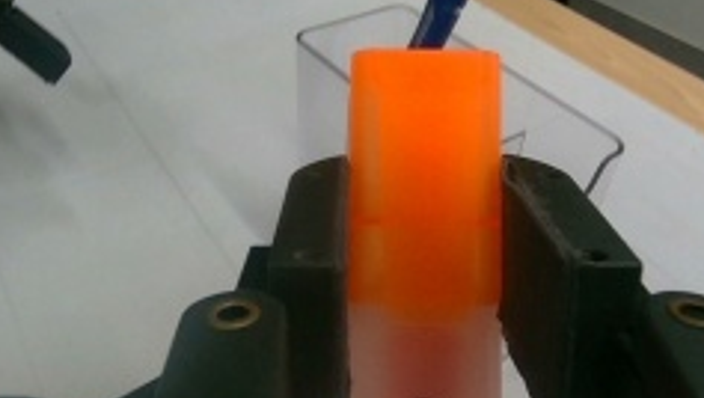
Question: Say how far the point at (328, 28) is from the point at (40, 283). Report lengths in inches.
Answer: 6.8 in

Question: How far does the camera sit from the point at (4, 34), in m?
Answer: 0.332 m

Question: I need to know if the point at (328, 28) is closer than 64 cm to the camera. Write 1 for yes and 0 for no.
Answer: 1

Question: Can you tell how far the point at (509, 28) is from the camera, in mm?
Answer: 496 mm

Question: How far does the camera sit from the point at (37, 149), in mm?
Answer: 360 mm

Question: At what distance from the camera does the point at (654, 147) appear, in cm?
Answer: 39.0 cm

